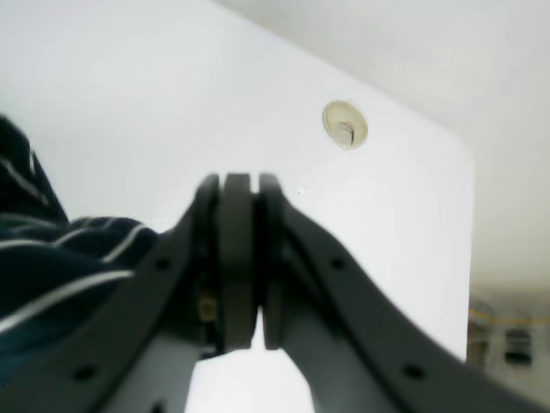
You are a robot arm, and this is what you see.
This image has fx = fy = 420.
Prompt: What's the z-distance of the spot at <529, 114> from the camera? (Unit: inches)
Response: 24.4 inches

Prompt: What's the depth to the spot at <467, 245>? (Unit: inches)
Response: 21.7 inches

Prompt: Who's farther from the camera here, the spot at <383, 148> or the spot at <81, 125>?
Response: the spot at <383, 148>

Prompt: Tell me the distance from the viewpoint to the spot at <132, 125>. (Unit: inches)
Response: 15.1 inches

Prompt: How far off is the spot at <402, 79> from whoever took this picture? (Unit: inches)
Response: 23.9 inches

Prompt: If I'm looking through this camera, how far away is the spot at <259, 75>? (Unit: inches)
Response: 18.5 inches

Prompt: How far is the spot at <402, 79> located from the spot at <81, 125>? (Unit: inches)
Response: 17.4 inches

